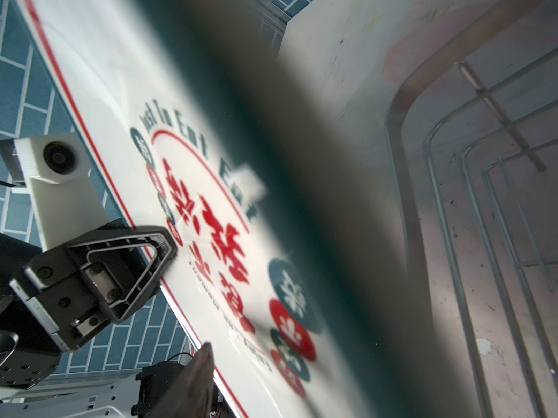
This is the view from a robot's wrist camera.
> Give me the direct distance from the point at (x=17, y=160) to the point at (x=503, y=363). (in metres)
Around 0.329m, point to point.
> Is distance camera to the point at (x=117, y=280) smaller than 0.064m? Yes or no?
no
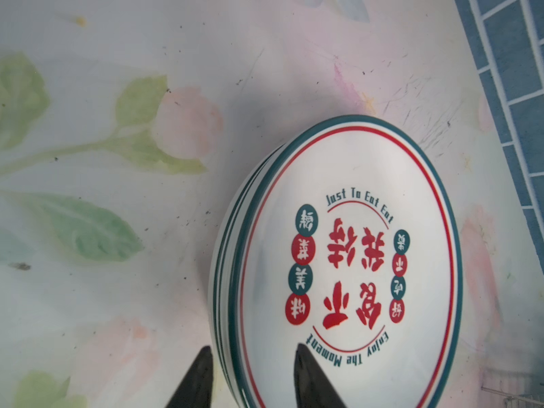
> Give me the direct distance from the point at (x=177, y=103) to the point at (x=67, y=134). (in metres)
Around 0.060m, point to point.
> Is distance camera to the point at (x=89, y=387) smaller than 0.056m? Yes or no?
no
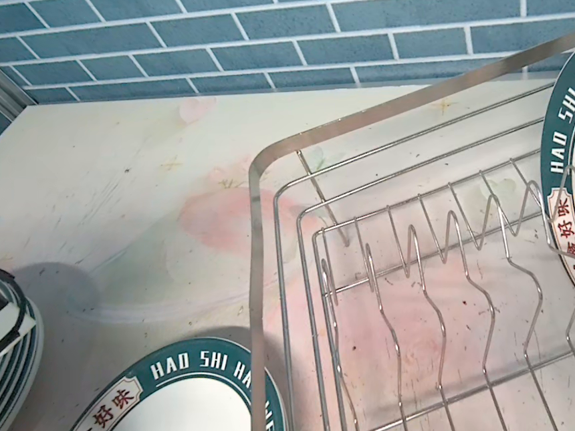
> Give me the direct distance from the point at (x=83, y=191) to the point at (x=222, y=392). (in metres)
Around 0.348m, point to point.
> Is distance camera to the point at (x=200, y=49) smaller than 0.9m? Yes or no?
yes
